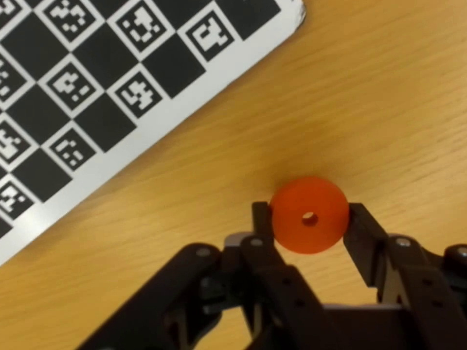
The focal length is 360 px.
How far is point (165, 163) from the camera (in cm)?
18.3
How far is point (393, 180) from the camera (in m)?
0.19
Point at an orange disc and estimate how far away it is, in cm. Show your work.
Position in the image: (308, 202)
Edge pixels: (305, 177), (315, 253)
Apparent size = sqrt((315 - 305)^2 + (253 - 177)^2) = 77 px
True size ≈ 3.6 cm
Distance from the camera = focal length * true size / apparent size = 360 * 3.6 / 77 = 16.8 cm
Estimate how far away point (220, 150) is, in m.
0.18
